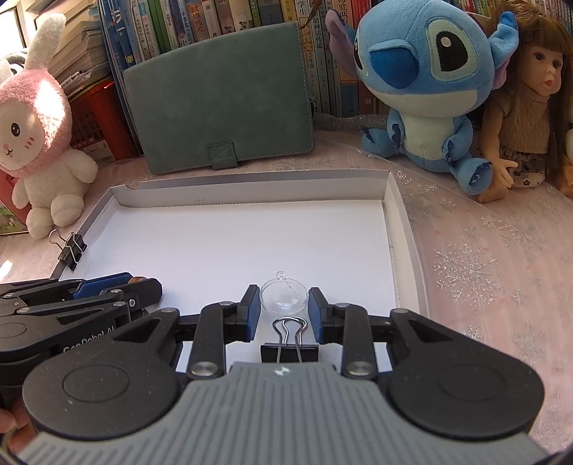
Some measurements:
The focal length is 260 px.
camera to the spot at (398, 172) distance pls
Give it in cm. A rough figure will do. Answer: 26 cm
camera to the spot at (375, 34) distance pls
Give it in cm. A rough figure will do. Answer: 17 cm
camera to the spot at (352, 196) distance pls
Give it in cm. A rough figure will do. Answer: 23 cm
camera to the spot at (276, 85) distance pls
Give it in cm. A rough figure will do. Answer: 25 cm
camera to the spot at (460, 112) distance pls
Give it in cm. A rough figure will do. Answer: 18 cm
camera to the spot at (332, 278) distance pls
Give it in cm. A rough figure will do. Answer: 18 cm
